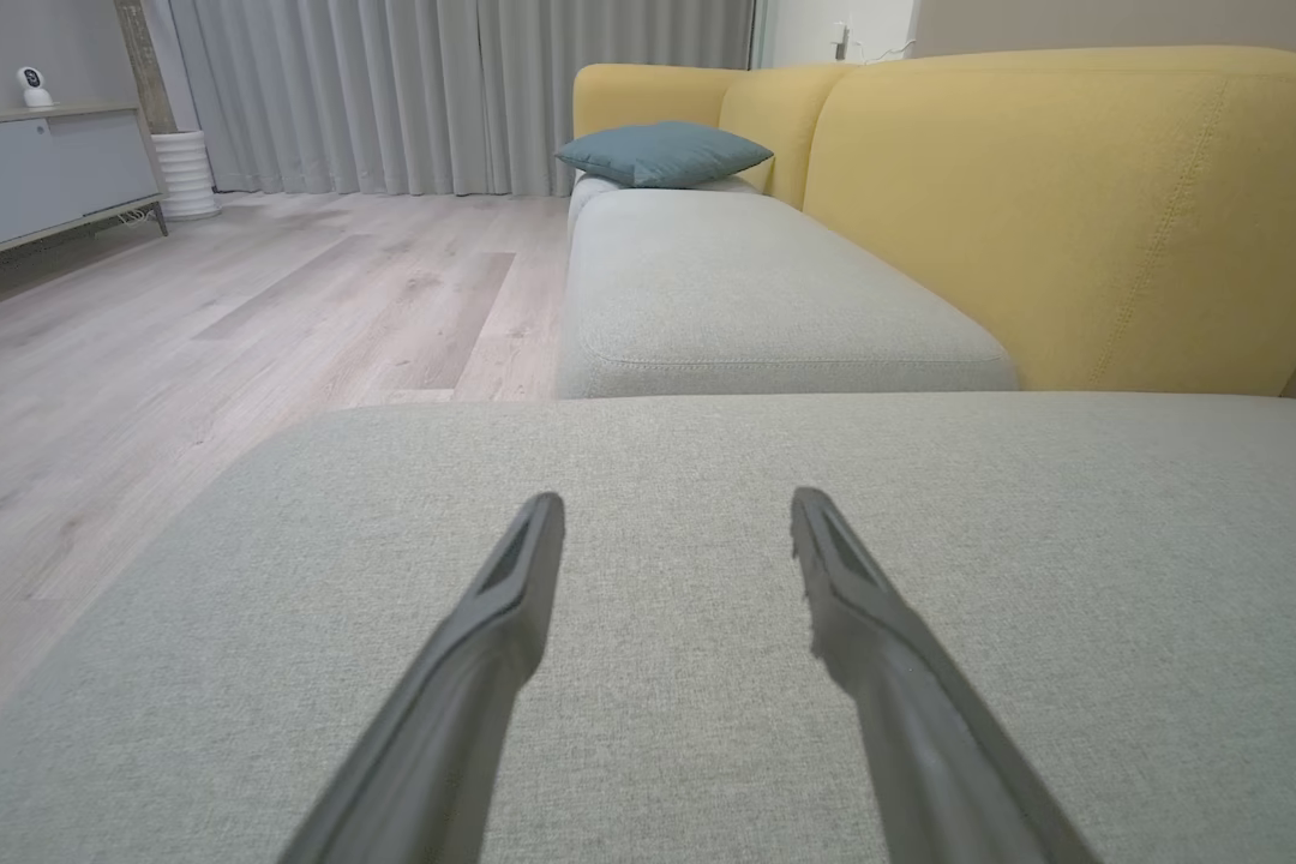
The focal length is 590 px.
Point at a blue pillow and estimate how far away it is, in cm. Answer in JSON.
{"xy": [671, 154], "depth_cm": 159.0}
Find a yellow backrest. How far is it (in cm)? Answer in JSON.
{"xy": [1125, 193], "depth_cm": 61.0}
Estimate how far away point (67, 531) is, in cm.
84.9
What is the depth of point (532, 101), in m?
3.210
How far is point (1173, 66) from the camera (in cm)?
58.7
